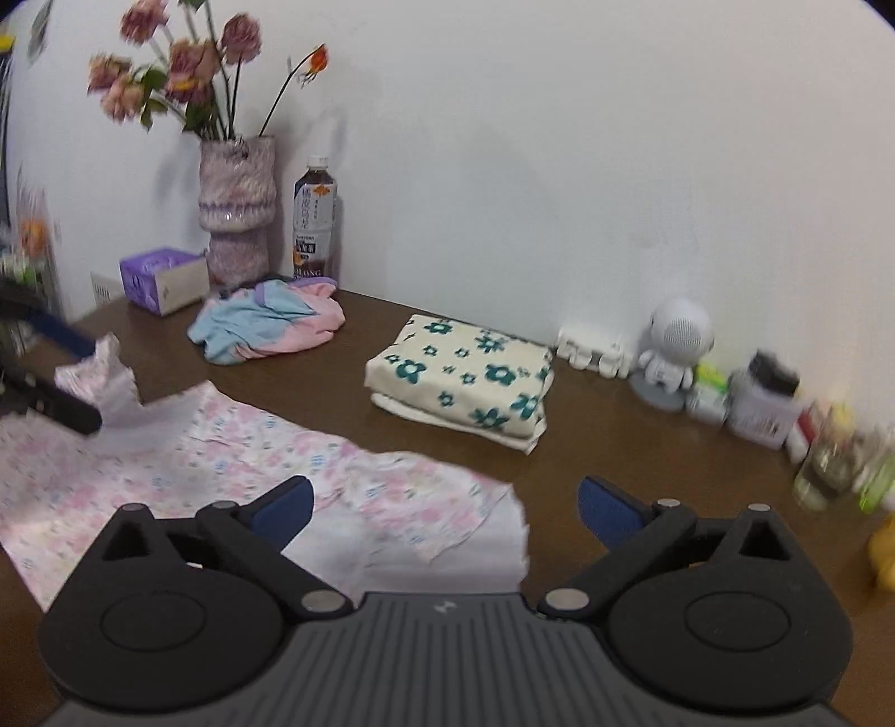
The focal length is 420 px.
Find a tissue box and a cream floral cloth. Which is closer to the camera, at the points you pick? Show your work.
Tissue box: pixel (163, 281), depth ≈ 47.6 cm
Cream floral cloth: pixel (483, 379), depth ≈ 37.7 cm
Comparison: 37.7 < 47.6
Closer to the camera: cream floral cloth
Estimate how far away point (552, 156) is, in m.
0.463
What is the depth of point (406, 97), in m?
0.484
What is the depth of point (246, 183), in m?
0.526
